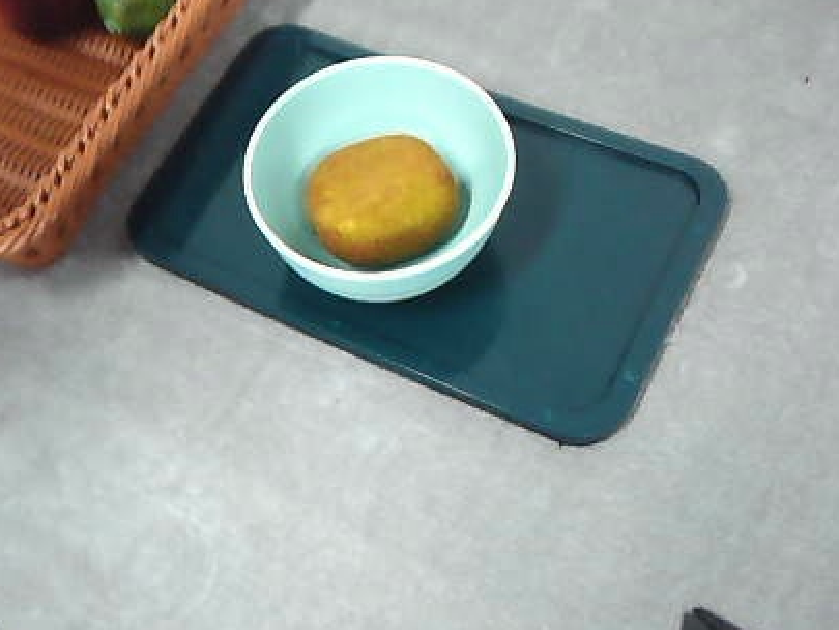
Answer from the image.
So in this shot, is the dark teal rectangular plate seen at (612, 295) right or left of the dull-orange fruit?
Right
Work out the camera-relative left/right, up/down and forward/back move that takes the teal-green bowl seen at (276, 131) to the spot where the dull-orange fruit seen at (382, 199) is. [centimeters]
Right: 4.8 centimeters, down: 3.6 centimeters and back: 1.8 centimeters
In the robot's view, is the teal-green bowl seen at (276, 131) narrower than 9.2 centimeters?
No
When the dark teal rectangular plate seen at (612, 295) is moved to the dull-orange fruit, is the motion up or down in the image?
Up
